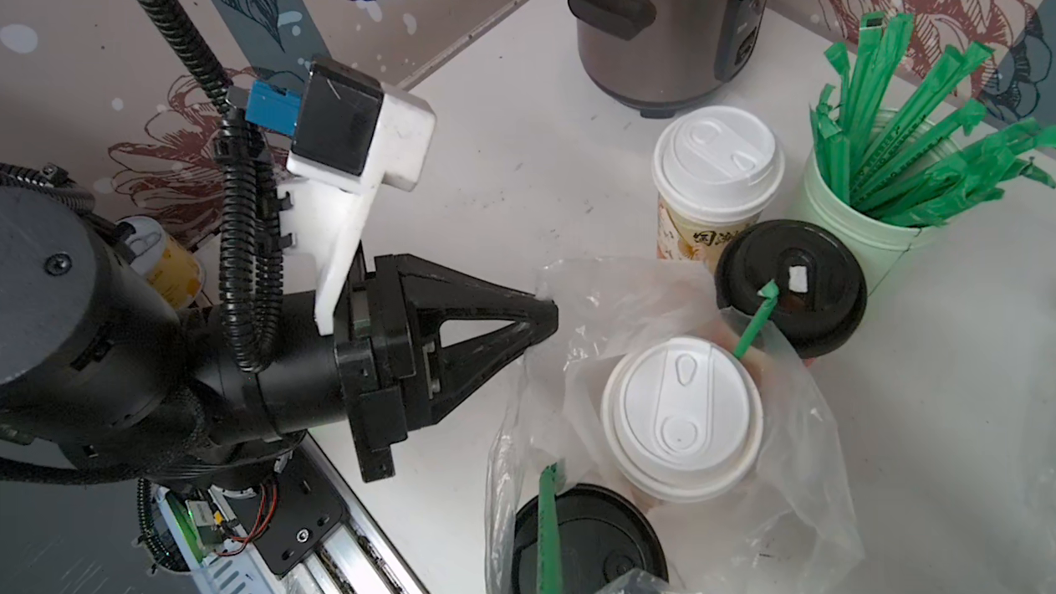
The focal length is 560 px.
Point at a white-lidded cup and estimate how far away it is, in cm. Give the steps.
Location: (716, 158)
Opposite edges: (655, 186), (779, 186)
Apparent size = 779 - 655 = 124 px
True size ~ 8.1 cm
Depth = focal length * true size / apparent size = 560 * 8.1 / 124 = 36.6 cm
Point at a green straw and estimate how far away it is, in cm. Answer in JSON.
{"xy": [771, 290], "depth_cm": 30.7}
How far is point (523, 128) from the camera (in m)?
0.651
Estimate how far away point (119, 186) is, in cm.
59.2
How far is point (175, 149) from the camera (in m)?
0.610
